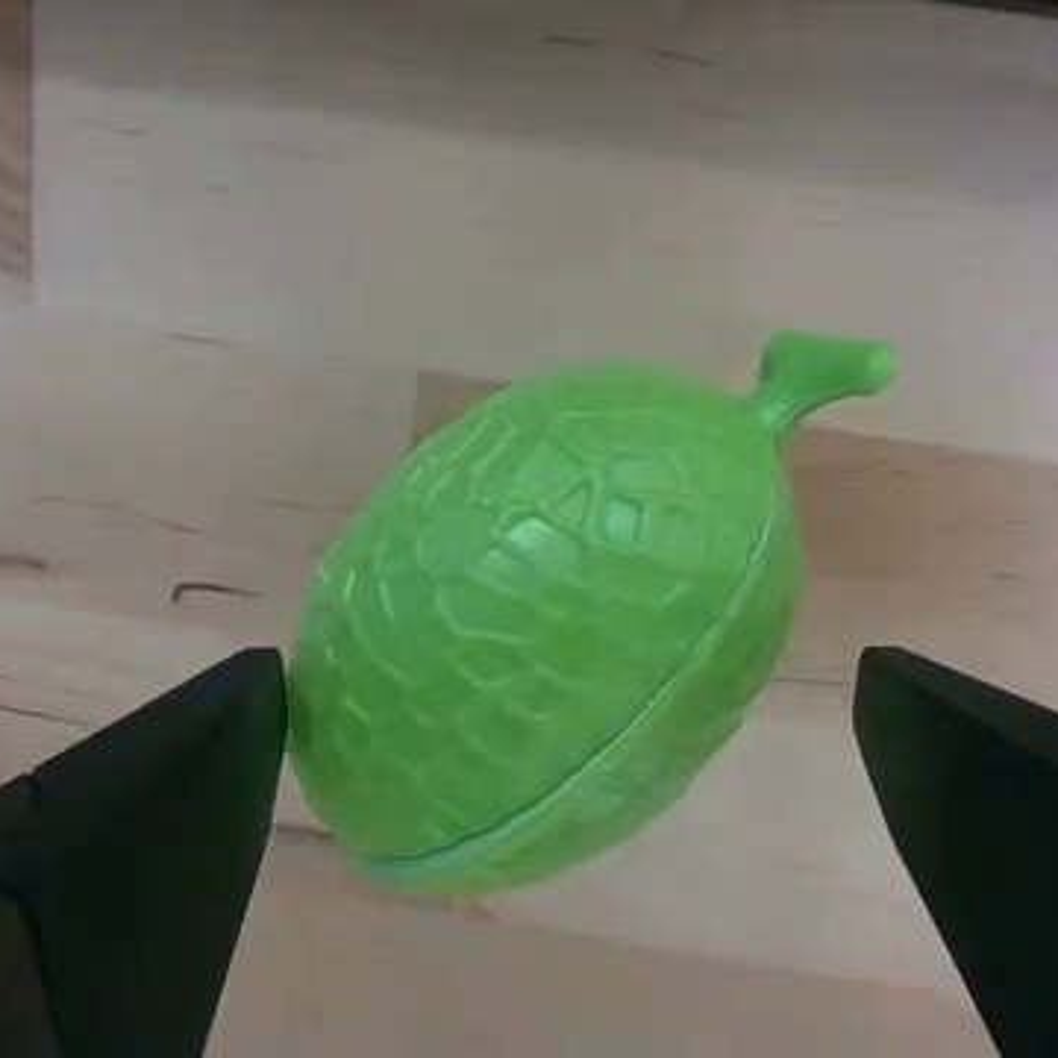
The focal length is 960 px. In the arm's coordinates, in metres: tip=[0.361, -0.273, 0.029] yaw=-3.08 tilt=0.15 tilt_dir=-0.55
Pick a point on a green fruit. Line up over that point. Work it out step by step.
Green fruit: at (559, 577)
Spot straight below the gripper: (599, 689)
Offset right in the image: about -0.004 m
Offset up in the image: about 0.017 m
Image right, in the arm's axes = (cos(yaw), sin(yaw)) = (cos(-3.08), sin(-3.08)) = (-0.998, -0.062)
Image up, in the arm's axes = (-sin(yaw), cos(yaw)) = (0.062, -0.998)
Move = offset right * image right + offset up * image up = -0.004 * (-0.998, -0.062) + 0.017 * (0.062, -0.998) = (0.005, -0.017) m
Goal = tip + move = (0.361, -0.273) + (0.005, -0.017) = (0.366, -0.290) m
Length of the move = sqrt(0.005^2 + (-0.017)^2) = 0.018 m
Lined up already (within 0.02 m)? 0.018 < 0.02, so yes
